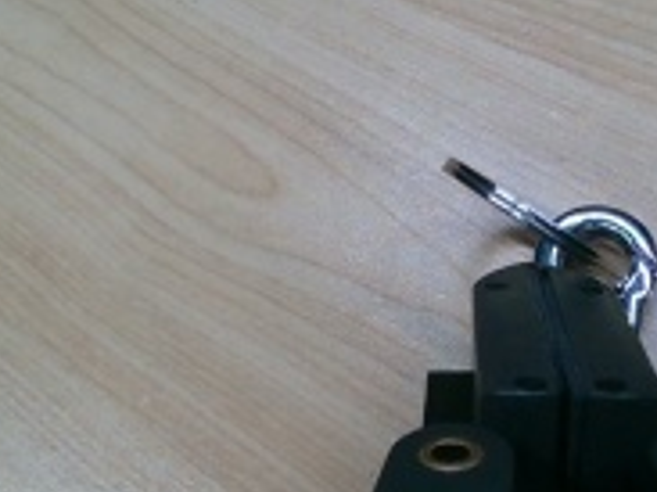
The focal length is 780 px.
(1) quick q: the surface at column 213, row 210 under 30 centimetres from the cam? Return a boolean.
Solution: true
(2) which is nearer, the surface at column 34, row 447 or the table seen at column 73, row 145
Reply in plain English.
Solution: When the surface at column 34, row 447 and the table seen at column 73, row 145 are compared by distance to the camera, the closer is the surface at column 34, row 447.
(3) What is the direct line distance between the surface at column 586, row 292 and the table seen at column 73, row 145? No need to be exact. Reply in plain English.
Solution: Between the surface at column 586, row 292 and the table seen at column 73, row 145, the distance is 10 centimetres.
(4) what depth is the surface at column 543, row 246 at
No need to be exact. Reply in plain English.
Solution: Along the camera's viewing axis, the surface at column 543, row 246 is 10 centimetres out.
